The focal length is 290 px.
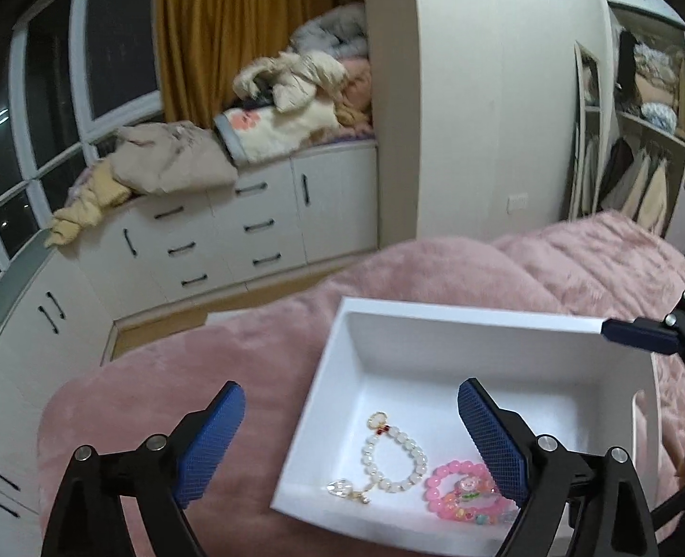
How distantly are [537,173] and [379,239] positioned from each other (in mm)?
967

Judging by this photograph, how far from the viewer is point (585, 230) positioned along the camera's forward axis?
57.2 centimetres

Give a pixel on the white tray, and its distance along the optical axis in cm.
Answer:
[320, 405], 21.2 cm

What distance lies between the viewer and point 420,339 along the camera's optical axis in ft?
0.792

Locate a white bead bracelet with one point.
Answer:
(396, 461)

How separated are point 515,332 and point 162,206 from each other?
1.203 metres

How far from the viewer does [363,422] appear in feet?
0.879

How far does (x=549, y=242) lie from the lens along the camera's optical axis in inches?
20.76

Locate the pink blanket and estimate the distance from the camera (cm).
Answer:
(180,357), 30.4 cm

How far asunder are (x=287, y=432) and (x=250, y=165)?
3.335 feet

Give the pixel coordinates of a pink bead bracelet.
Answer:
(460, 495)

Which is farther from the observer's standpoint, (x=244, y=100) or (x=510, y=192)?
(x=510, y=192)

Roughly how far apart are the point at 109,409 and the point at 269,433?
213 mm

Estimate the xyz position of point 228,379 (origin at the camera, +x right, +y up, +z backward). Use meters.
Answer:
(-0.126, -0.108, -0.287)

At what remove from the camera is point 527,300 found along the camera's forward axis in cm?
30.2

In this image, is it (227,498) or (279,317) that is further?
(279,317)

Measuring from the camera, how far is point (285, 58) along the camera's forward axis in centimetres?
93.9

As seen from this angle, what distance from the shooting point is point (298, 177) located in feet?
3.691

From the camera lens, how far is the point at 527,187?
1276 millimetres

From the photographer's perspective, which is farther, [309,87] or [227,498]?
[309,87]

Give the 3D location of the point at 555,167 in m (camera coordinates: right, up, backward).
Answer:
(1.220, 0.680, -1.263)
